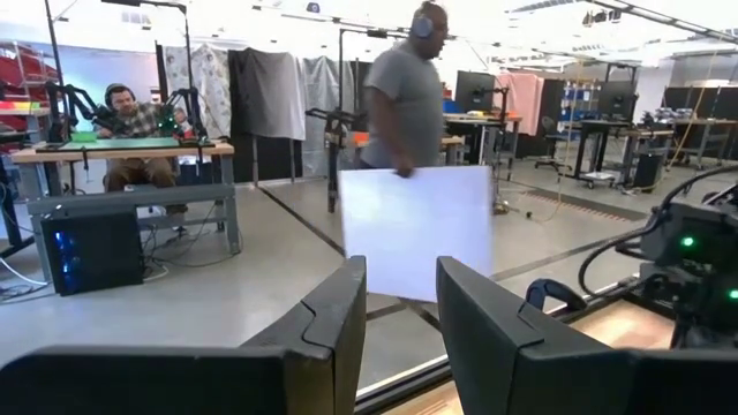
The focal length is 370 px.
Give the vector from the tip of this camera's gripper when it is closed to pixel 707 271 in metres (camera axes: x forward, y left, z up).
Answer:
(0.329, -0.389, -0.053)

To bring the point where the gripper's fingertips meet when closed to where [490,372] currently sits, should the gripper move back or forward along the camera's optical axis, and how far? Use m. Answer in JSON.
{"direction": "back", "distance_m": 0.040}

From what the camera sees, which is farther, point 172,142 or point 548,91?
point 548,91

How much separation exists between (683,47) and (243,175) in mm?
6064

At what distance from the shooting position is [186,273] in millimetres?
2710

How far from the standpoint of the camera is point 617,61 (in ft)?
16.587

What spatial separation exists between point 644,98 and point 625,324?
5.945 metres

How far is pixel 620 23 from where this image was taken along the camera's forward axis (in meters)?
4.914

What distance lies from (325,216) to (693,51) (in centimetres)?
527.8

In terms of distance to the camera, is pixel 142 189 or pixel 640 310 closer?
pixel 640 310

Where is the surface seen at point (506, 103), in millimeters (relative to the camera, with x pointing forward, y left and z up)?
(4842, -1761, 1399)

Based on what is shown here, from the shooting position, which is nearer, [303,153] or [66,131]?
[66,131]

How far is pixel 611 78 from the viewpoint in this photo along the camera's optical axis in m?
5.154

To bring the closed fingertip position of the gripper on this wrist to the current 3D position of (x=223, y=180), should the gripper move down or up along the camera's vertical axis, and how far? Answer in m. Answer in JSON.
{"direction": "up", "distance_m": 0.257}

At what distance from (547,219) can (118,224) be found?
12.800 ft

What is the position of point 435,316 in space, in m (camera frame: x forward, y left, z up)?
(2.249, -0.385, -0.638)

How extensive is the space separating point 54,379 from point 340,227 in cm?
374.4

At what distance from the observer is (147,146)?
2327 mm

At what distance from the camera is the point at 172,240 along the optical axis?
328.5cm

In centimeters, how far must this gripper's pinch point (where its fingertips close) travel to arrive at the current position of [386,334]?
207.8

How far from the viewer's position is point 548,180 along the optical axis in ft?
18.422

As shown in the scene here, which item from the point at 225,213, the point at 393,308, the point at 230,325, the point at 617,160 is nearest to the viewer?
the point at 230,325

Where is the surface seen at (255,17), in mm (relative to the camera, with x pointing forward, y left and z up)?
(4299, 1345, 2236)

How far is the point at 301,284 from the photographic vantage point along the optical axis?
8.609ft

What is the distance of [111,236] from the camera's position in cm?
243.0

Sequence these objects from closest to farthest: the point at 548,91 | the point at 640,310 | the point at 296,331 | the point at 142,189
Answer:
1. the point at 296,331
2. the point at 640,310
3. the point at 142,189
4. the point at 548,91

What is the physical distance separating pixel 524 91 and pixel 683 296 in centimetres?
484.8
